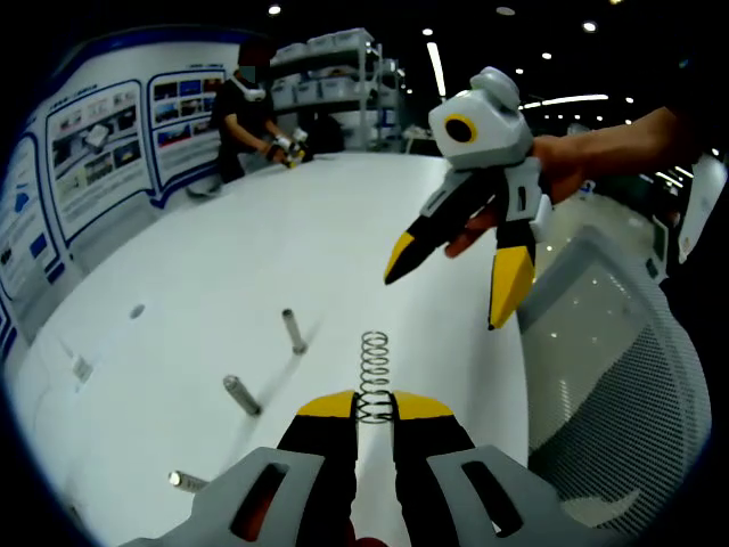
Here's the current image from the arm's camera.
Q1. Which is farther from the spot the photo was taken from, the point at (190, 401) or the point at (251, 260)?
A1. point at (251, 260)

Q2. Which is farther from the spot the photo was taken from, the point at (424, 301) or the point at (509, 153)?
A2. point at (424, 301)

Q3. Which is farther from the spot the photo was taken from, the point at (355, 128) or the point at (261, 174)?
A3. point at (355, 128)

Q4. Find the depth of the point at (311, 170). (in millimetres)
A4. 1064

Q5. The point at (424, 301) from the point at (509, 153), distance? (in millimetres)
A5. 214

